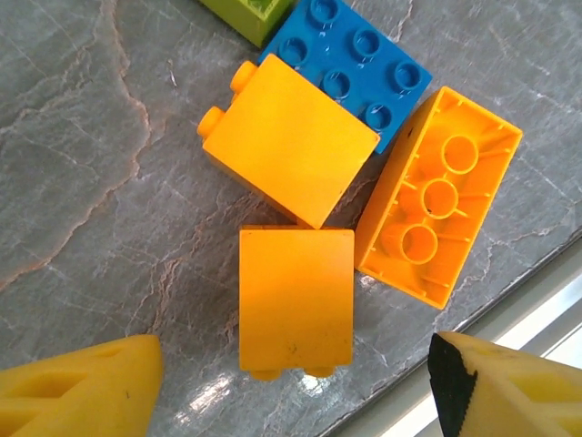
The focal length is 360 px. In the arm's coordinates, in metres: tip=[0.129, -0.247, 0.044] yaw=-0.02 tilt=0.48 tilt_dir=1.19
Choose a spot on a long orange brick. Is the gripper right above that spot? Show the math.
Long orange brick: pixel (436, 205)
Spot straight below the gripper: (288, 347)
Gap right in the image ≈ 0.053 m
Gap up in the image ≈ 0.038 m
Image right, in the arm's axes = (cos(yaw), sin(yaw)) = (cos(-0.02), sin(-0.02)) = (1.000, -0.020)
Image up, in the arm's axes = (-sin(yaw), cos(yaw)) = (0.020, 1.000)
Move = gap right × image right + gap up × image up = 0.053 × (1.000, -0.020) + 0.038 × (0.020, 1.000) = (0.054, 0.037) m
New position = tip + move = (0.129, -0.247) + (0.054, 0.037) = (0.183, -0.210) m
Distance to move = √(0.054² + 0.037²) = 0.065 m
Lined up (within 0.02 m)? 0.065 ≥ 0.02, so no
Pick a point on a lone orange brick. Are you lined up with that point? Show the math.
Lone orange brick: pixel (296, 296)
Spot straight below the gripper: (288, 347)
Gap right in the image ≈ 0.003 m
Gap up in the image ≈ 0.014 m
Image right, in the arm's axes = (cos(yaw), sin(yaw)) = (cos(-0.02), sin(-0.02)) = (1.000, -0.020)
Image up, in the arm's axes = (-sin(yaw), cos(yaw)) = (0.020, 1.000)
Move = gap right × image right + gap up × image up = 0.003 × (1.000, -0.020) + 0.014 × (0.020, 1.000) = (0.003, 0.014) m
New position = tip + move = (0.129, -0.247) + (0.003, 0.014) = (0.132, -0.233) m
Distance to move = √(0.003² + 0.014²) = 0.014 m
Lined up (within 0.02 m)? 0.014 < 0.02, so yes
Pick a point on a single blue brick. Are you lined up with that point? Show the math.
Single blue brick: pixel (350, 64)
Spot straight below the gripper: (288, 347)
Gap right in the image ≈ 0.022 m
Gap up in the image ≈ 0.081 m
Image right, in the arm's axes = (cos(yaw), sin(yaw)) = (cos(-0.02), sin(-0.02)) = (1.000, -0.020)
Image up, in the arm's axes = (-sin(yaw), cos(yaw)) = (0.020, 1.000)
Move = gap right × image right + gap up × image up = 0.022 × (1.000, -0.020) + 0.081 × (0.020, 1.000) = (0.024, 0.081) m
New position = tip + move = (0.129, -0.247) + (0.024, 0.081) = (0.153, -0.166) m
Distance to move = √(0.024² + 0.081²) = 0.084 m
Lined up (within 0.02 m)? 0.084 ≥ 0.02, so no
